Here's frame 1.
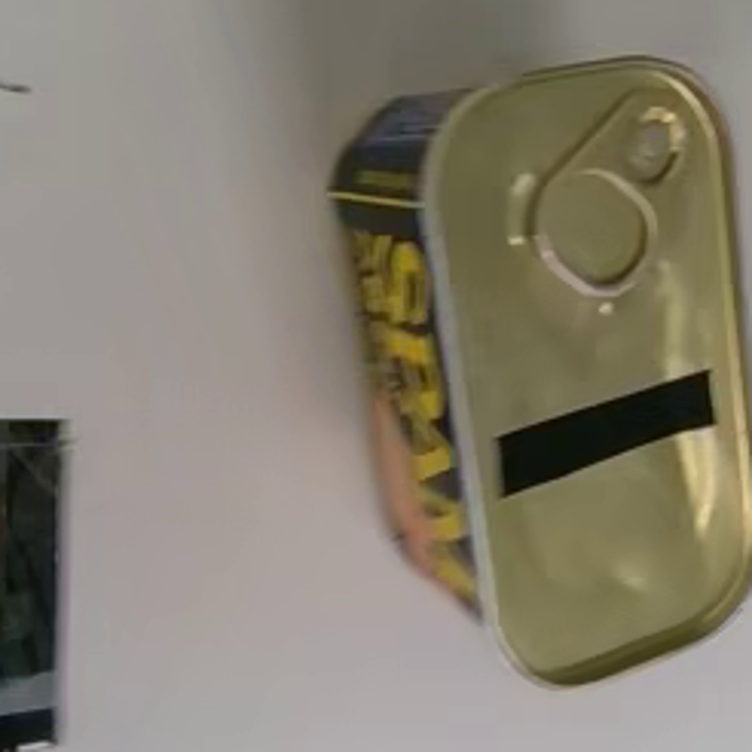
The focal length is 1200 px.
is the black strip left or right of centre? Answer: right
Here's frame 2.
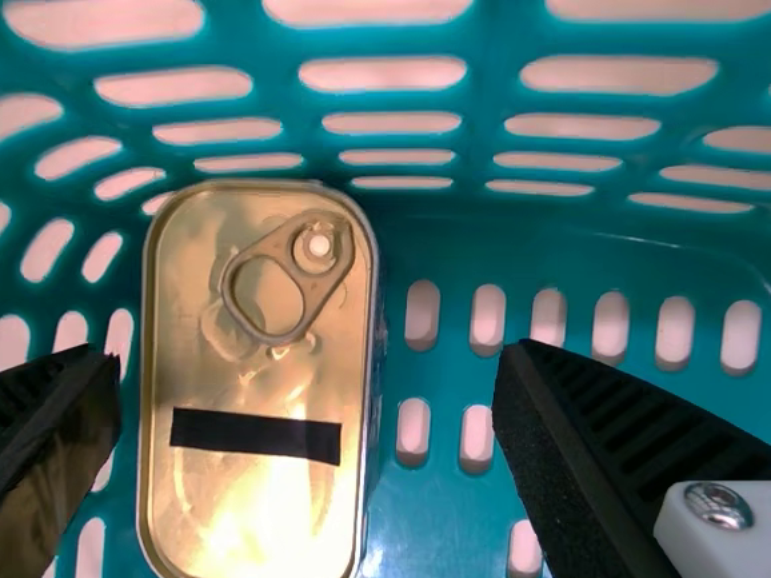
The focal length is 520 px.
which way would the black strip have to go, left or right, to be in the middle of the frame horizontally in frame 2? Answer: right
